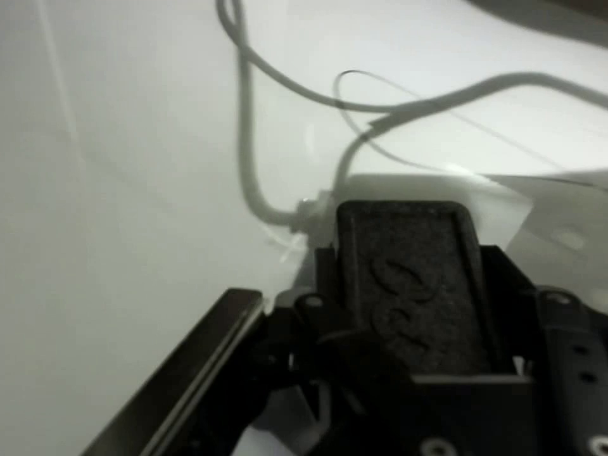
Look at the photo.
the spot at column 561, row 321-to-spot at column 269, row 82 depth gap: 8 inches
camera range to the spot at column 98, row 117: 11 inches
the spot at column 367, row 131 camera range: 12 inches
